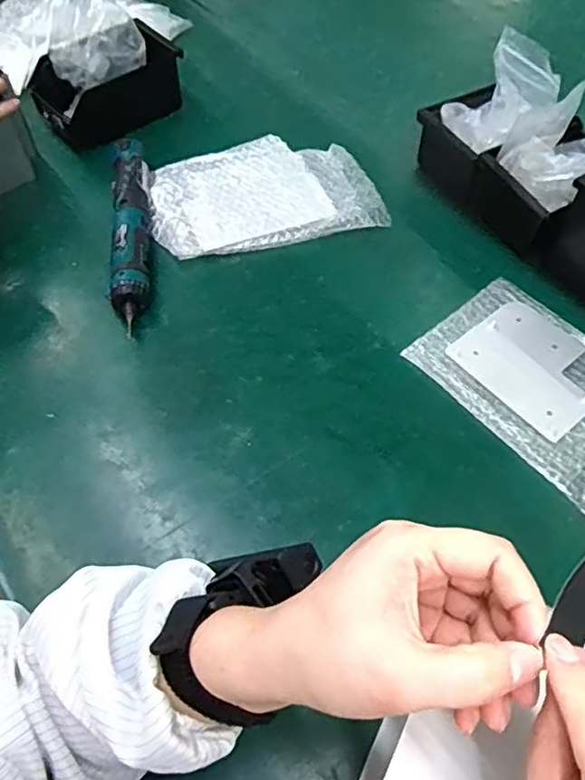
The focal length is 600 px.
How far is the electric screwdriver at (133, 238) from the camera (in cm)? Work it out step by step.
Edge pixels: (131, 140), (131, 337)
True size across the view ≈ 21.8 cm
Size in pixels = 337 - 140 = 197 px
Distance = focal length * true size / size in pixels = 600 * 21.8 / 197 = 66.4 cm
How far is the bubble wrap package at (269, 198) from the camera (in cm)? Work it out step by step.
Edge pixels: (152, 226), (374, 184)
True size across the view ≈ 26.9 cm
Size in pixels = sqrt((374 - 152)^2 + (226 - 184)^2) = 226 px
Distance = focal length * true size / size in pixels = 600 * 26.9 / 226 = 71.4 cm
